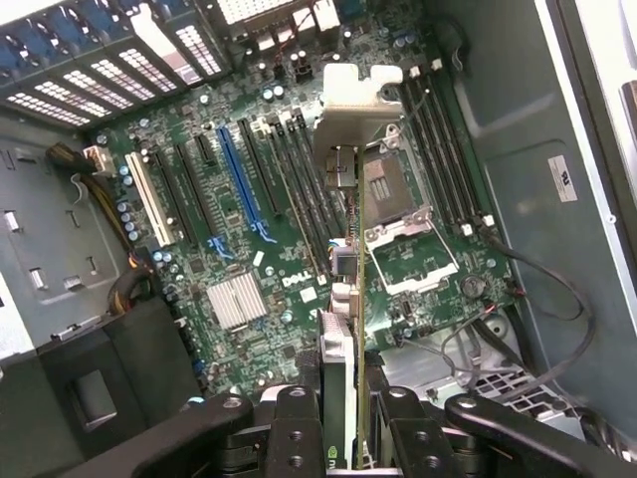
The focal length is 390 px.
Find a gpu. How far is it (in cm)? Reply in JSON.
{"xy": [338, 350], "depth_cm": 13.6}
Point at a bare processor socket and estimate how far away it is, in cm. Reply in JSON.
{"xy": [394, 214], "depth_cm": 35.6}
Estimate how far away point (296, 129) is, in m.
0.350
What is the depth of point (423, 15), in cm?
34.5
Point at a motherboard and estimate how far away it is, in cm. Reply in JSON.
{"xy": [249, 249], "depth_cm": 36.1}
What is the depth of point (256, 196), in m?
0.356
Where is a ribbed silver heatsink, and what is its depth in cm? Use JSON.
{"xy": [236, 298], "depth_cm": 35.5}
